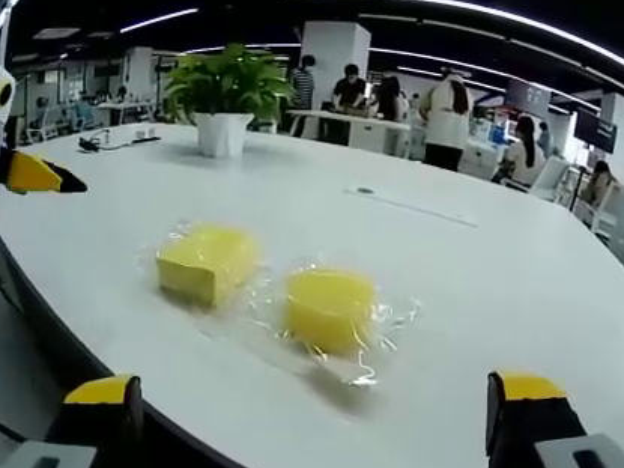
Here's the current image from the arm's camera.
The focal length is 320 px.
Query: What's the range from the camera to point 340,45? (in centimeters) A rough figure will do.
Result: Around 508 cm.
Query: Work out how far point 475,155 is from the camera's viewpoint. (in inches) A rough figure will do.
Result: Its depth is about 112 in.
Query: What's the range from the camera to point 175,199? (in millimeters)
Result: I'd say 542 mm.
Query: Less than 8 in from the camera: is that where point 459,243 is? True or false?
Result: false
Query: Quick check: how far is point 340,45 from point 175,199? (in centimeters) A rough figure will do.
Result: Roughly 572 cm in a straight line.
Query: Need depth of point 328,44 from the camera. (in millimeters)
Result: I'd estimate 5123 mm.
